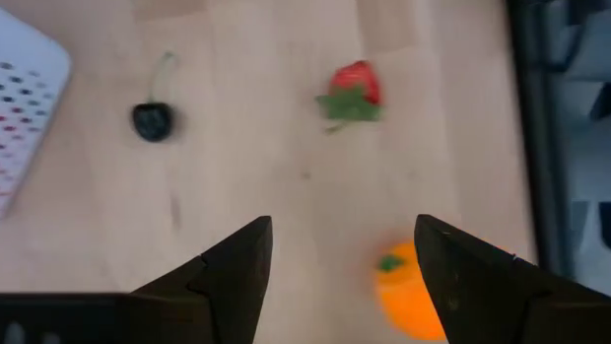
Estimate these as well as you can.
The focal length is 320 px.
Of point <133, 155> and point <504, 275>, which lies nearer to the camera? point <504, 275>
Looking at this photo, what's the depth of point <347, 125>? 20.1 cm
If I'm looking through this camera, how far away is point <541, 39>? 19.8 cm
